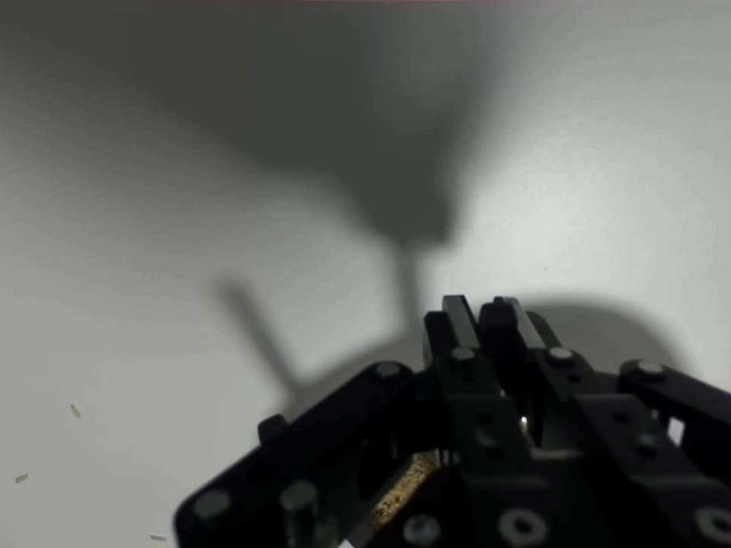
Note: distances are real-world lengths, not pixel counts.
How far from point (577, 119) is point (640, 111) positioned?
0.022 metres

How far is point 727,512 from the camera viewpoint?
7.0cm

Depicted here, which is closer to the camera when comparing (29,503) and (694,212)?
(694,212)

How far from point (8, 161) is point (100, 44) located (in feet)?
0.173

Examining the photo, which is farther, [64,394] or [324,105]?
[64,394]

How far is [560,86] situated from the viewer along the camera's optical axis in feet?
0.560

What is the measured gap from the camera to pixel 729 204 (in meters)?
0.192

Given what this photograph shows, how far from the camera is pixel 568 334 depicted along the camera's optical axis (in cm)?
21.8

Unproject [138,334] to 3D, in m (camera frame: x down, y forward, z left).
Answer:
(0.024, 0.213, 0.091)

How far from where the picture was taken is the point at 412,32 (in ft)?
0.531

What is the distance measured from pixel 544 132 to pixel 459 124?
0.030 m

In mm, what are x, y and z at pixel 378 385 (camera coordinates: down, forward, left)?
(25, 117, -3)

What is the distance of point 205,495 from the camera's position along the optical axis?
0.085 m

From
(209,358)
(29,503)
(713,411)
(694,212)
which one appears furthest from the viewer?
(29,503)

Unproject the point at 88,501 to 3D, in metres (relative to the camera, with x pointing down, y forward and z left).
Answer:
(0.112, 0.260, 0.136)

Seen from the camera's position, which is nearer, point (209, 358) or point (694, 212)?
point (694, 212)

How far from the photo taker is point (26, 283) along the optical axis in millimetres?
200

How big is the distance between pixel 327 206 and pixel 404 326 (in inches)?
2.39

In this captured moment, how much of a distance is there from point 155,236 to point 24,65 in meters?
0.064

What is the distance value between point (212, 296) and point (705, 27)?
0.637 ft

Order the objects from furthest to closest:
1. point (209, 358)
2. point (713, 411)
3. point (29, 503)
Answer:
point (29, 503) > point (209, 358) > point (713, 411)

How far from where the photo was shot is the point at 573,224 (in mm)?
195

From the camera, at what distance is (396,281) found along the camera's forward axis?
0.670 ft
